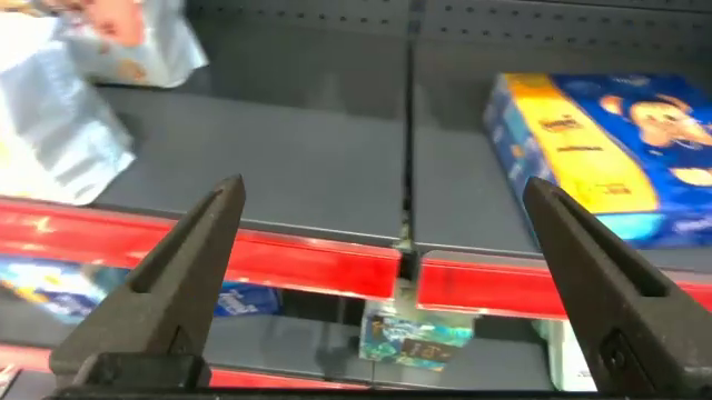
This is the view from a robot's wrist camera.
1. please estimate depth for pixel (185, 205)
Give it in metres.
~0.26 m
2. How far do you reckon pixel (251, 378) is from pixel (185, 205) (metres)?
~0.42 m
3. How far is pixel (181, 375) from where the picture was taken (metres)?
~0.06 m
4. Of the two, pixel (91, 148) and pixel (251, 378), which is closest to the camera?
Pixel (91, 148)
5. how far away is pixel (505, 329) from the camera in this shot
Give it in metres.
~0.65 m
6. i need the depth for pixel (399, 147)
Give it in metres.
~0.31 m
